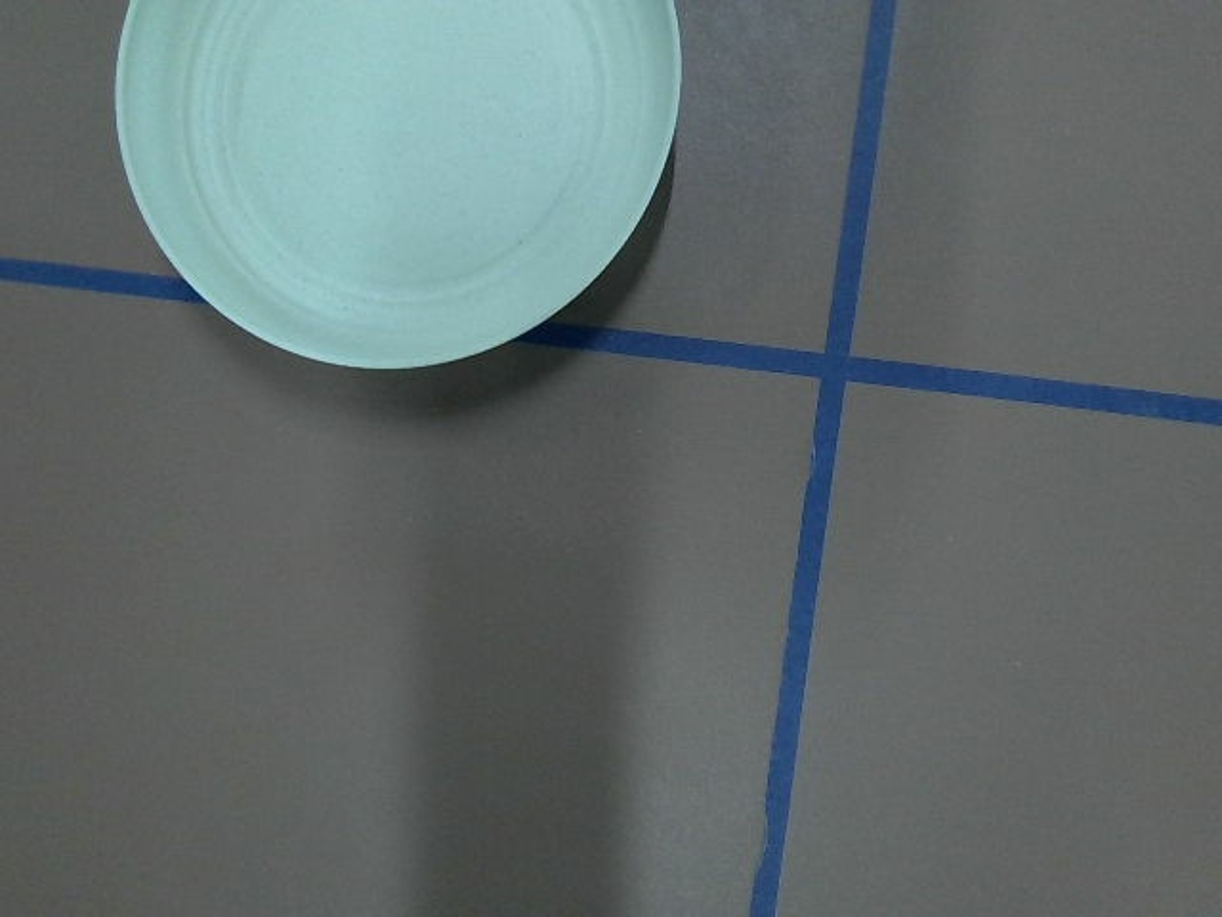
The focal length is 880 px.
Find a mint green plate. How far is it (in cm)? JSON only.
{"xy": [388, 182], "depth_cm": 37.1}
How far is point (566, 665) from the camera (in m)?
0.37
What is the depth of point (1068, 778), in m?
0.35
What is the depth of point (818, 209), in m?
0.36
